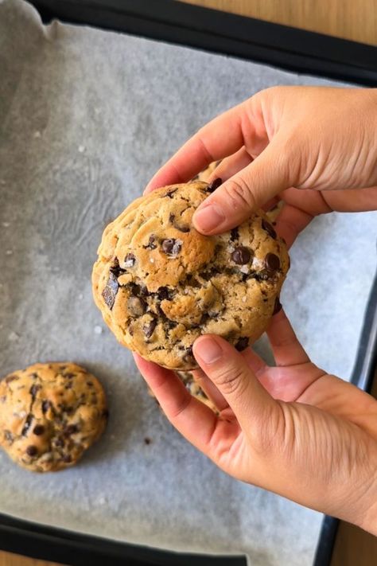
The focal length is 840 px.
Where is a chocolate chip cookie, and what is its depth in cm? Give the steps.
Pixel: (186, 276)
Endpoints: (92, 276), (285, 276)
Size in pixels = 285 − 92 = 193 px
Actual size ≈ 10.3 cm
Distance = focal length × actual size ÷ size in pixels = 840 × 10.3 ÷ 193 = 44.8 cm
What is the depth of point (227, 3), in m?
0.631
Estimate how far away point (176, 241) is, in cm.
43.9
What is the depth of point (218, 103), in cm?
65.0
